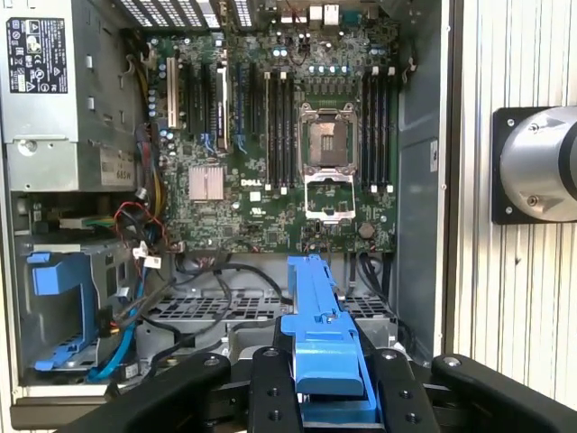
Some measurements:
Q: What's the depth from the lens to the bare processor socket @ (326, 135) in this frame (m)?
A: 0.463
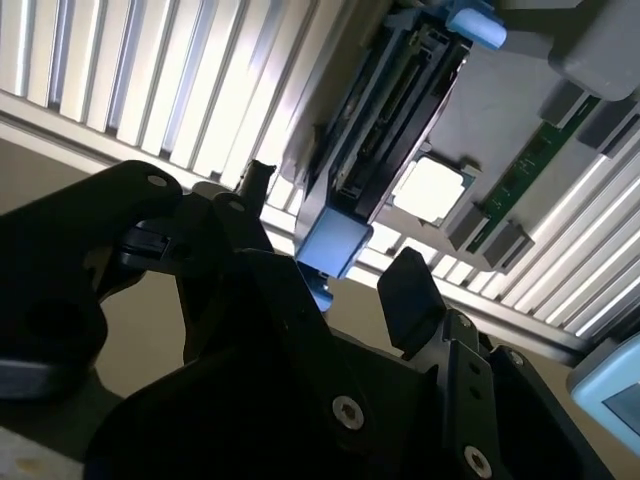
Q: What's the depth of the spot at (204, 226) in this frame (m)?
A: 0.106
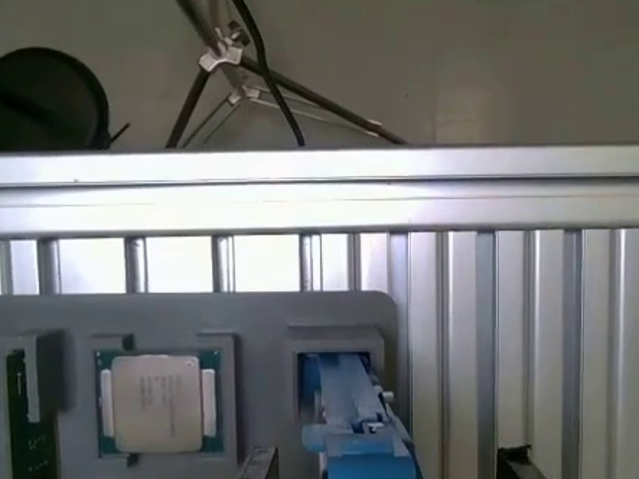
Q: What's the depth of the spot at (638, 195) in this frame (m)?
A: 0.274
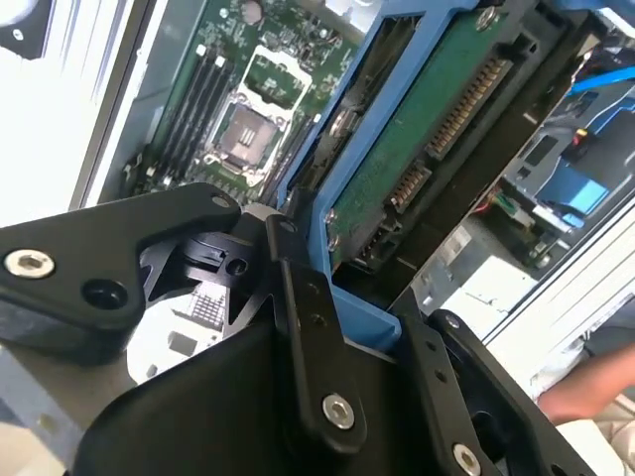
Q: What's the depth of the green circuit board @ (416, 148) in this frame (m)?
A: 0.107
